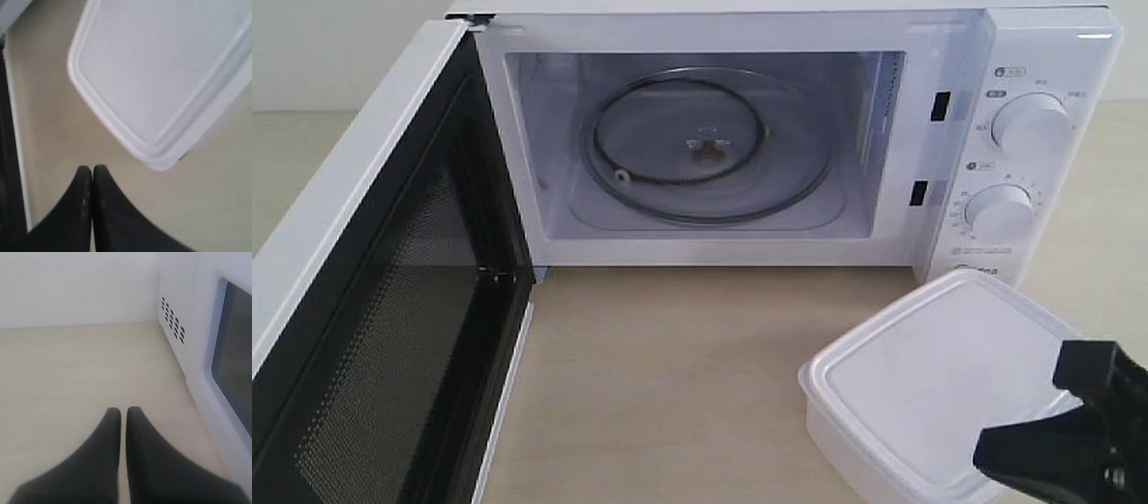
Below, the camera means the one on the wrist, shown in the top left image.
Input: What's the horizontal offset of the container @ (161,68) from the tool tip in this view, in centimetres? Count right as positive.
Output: 4.6
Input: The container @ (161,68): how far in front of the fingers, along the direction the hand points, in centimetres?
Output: 6.3
